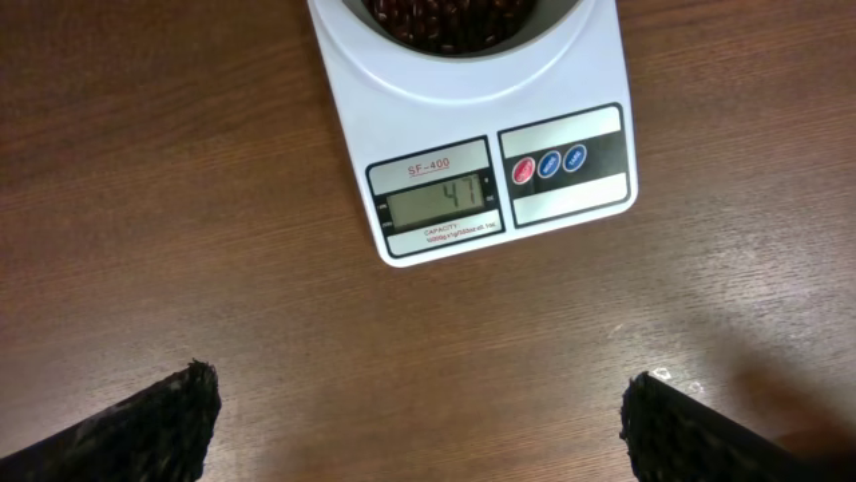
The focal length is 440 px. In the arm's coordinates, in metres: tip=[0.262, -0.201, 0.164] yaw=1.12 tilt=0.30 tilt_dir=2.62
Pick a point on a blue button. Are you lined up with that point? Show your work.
Blue button: at (578, 153)
Spot straight below the gripper: (421, 258)
Offset right in the image ≈ 0.085 m
Offset up in the image ≈ 0.060 m
Image right, in the arm's axes = (cos(yaw), sin(yaw)) = (cos(1.12), sin(1.12)) = (0.436, 0.900)
Image up, in the arm's axes = (-sin(yaw), cos(yaw)) = (-0.900, 0.436)
Move = offset right * image right + offset up * image up = 0.085 * (0.436, 0.900) + 0.060 * (-0.900, 0.436) = (-0.017, 0.103) m
New position = tip + move = (0.262, -0.201) + (-0.017, 0.103) = (0.245, -0.098) m
Distance to move = sqrt((-0.017)^2 + 0.103^2) = 0.104 m
Lined up (within 0.02 m)? 0.104 >= 0.02, so no
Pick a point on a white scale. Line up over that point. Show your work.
White scale: at (488, 135)
Spot straight below the gripper: (421, 258)
Offset right in the image ≈ 0.035 m
Offset up in the image ≈ 0.069 m
Image right, in the arm's axes = (cos(yaw), sin(yaw)) = (cos(1.12), sin(1.12)) = (0.436, 0.900)
Image up, in the arm's axes = (-sin(yaw), cos(yaw)) = (-0.900, 0.436)
Move = offset right * image right + offset up * image up = 0.035 * (0.436, 0.900) + 0.069 * (-0.900, 0.436) = (-0.047, 0.062) m
New position = tip + move = (0.262, -0.201) + (-0.047, 0.062) = (0.215, -0.139) m
Distance to move = sqrt((-0.047)^2 + 0.062^2) = 0.078 m
Lined up to begin with (within 0.02 m)? 0.078 >= 0.02, so no
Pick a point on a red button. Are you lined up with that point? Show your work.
Red button: at (524, 168)
Spot straight below the gripper: (421, 258)
Offset right in the image ≈ 0.056 m
Offset up in the image ≈ 0.052 m
Image right, in the arm's axes = (cos(yaw), sin(yaw)) = (cos(1.12), sin(1.12)) = (0.436, 0.900)
Image up, in the arm's axes = (-sin(yaw), cos(yaw)) = (-0.900, 0.436)
Move = offset right * image right + offset up * image up = 0.056 * (0.436, 0.900) + 0.052 * (-0.900, 0.436) = (-0.022, 0.073) m
New position = tip + move = (0.262, -0.201) + (-0.022, 0.073) = (0.240, -0.128) m
Distance to move = sqrt((-0.022)^2 + 0.073^2) = 0.076 m
Lined up (within 0.02 m)? 0.076 >= 0.02, so no
